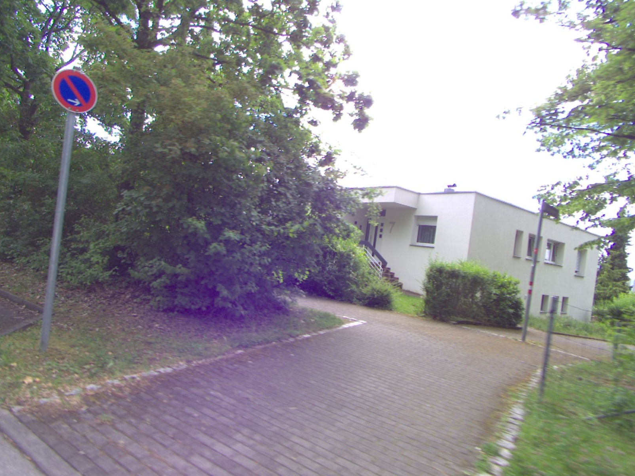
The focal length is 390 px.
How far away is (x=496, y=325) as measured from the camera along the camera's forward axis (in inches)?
412

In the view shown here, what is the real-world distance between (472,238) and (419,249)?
230 centimetres

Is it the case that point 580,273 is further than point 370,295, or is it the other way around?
point 580,273

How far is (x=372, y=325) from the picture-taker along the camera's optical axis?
7820 millimetres

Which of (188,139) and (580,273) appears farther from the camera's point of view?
(580,273)

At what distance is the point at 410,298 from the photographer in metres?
13.7

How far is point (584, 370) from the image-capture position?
659 cm

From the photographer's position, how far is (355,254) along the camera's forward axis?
37.7 feet

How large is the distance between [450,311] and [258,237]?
5.79m

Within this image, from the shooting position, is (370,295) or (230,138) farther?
(370,295)

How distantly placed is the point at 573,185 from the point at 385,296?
6093 mm

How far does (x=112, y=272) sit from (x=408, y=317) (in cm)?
668

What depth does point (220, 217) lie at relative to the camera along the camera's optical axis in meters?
5.41

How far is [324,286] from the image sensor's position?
1126 cm

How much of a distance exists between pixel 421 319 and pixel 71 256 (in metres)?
7.85

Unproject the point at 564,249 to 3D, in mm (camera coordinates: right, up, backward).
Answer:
(12264, -544, -20033)

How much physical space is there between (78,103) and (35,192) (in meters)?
5.29

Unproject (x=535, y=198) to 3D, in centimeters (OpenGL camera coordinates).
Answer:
(696, 119, -1291)

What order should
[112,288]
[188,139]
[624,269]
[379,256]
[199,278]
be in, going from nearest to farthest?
[188,139], [199,278], [112,288], [379,256], [624,269]

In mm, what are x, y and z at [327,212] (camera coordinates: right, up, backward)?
(217, 550, -8667)

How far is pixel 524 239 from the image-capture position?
1737 cm

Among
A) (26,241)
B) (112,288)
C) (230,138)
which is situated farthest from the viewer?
(26,241)

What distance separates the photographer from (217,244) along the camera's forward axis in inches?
217
